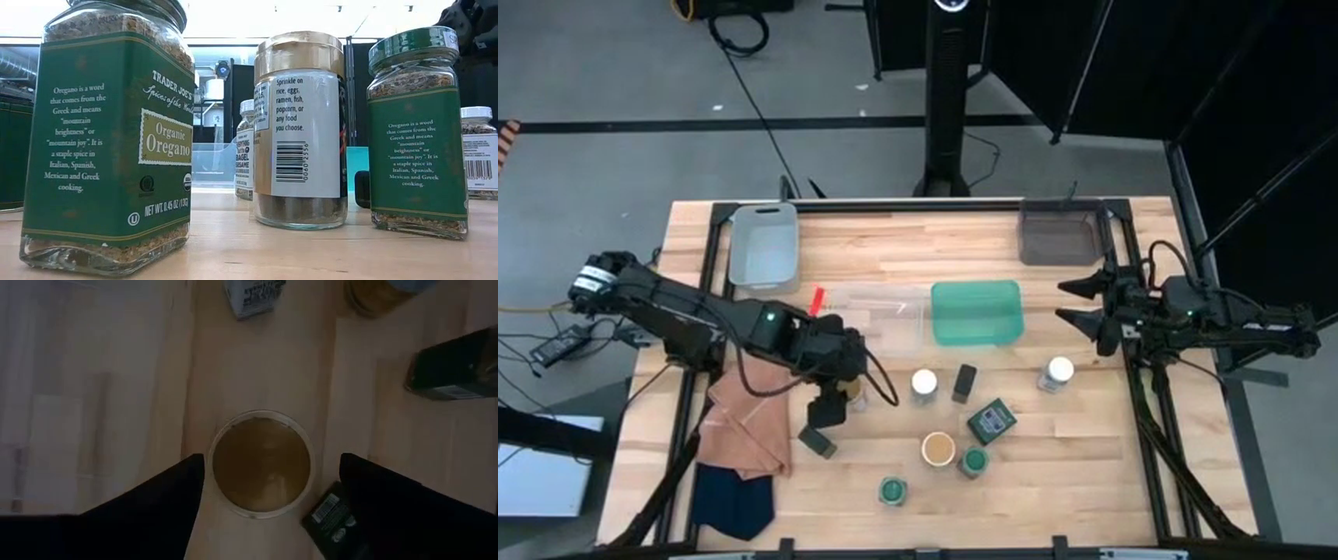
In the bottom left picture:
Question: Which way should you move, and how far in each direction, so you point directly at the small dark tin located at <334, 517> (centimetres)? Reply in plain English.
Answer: 6.1 centimeters to the right and 9.3 centimeters down to line up with the small dark tin located at <334, 517>.

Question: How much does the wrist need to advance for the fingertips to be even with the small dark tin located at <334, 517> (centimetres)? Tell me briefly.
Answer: 7.8 centimeters more.

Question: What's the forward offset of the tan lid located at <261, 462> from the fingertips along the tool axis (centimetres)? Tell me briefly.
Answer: Around 2.9 centimeters to go.

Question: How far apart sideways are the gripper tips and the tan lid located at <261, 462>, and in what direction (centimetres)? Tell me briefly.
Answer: Probably 0.5 centimeters to the left.

